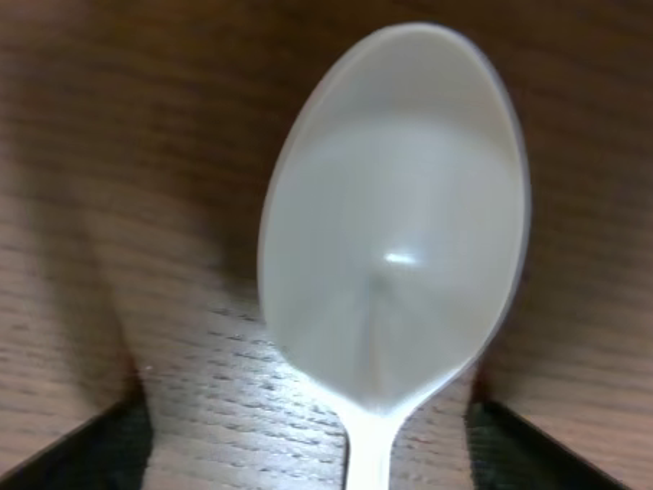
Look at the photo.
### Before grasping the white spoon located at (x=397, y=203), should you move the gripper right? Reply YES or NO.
YES

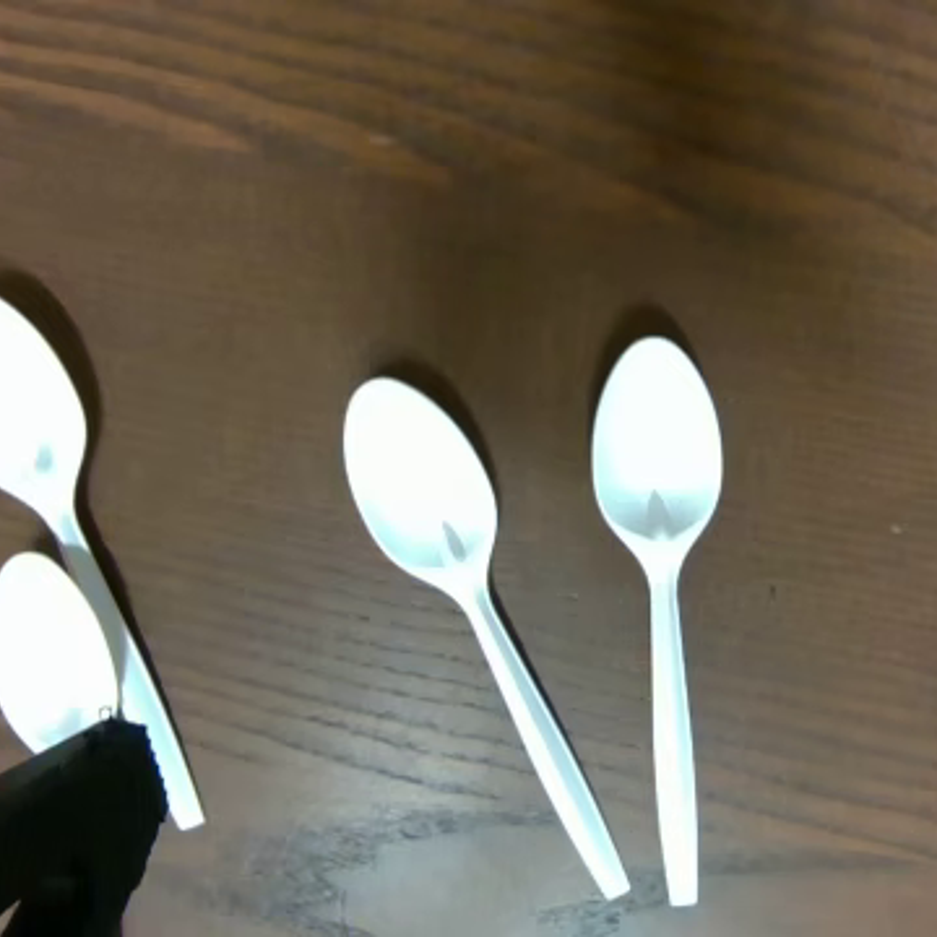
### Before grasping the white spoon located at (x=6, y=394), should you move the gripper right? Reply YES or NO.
NO

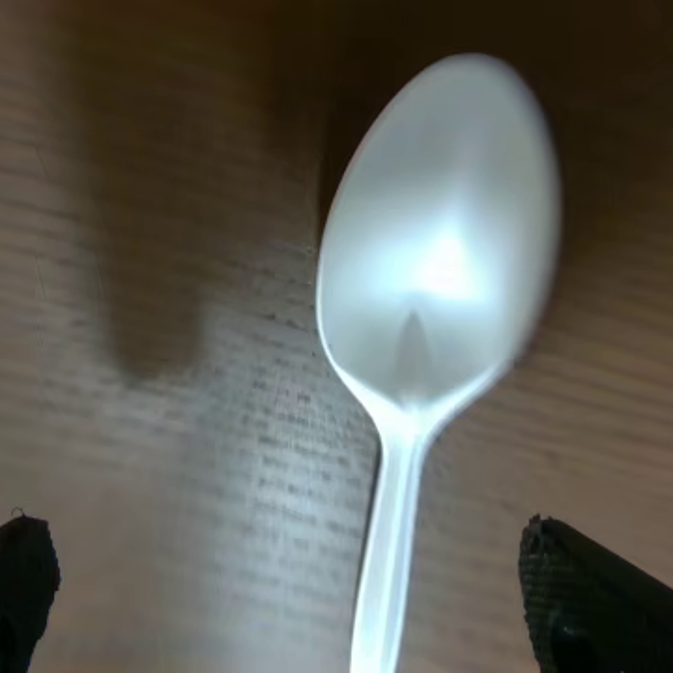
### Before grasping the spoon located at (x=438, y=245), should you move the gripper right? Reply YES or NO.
YES

